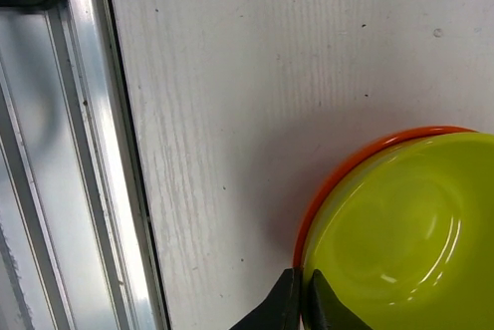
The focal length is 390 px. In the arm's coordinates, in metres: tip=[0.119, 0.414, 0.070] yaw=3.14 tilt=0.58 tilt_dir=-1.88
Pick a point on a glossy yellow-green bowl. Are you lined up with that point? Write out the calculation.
Glossy yellow-green bowl: at (438, 239)
Spot straight below the gripper: (303, 262)
Error right in the image ≈ 0.074 m
Error up in the image ≈ -0.009 m (as if seen from straight overhead; perspective puts the point's pixel above the landing spot)
Image right, in the arm's axes = (cos(yaw), sin(yaw)) = (cos(3.14), sin(3.14)) = (-1.000, 0.002)
Image up, in the arm's axes = (-sin(yaw), cos(yaw)) = (-0.002, -1.000)
Move = error right × image right + error up × image up = 0.074 × (-1.000, 0.002) + (-0.009) × (-0.002, -1.000) = (-0.074, 0.009) m
New position = tip + move = (0.119, 0.414) + (-0.074, 0.009) = (0.045, 0.423) m
Distance to move = √((-0.074)² + 0.009²) = 0.075 m
Lined up (within 0.02 m)? 0.075 ≥ 0.02, so no
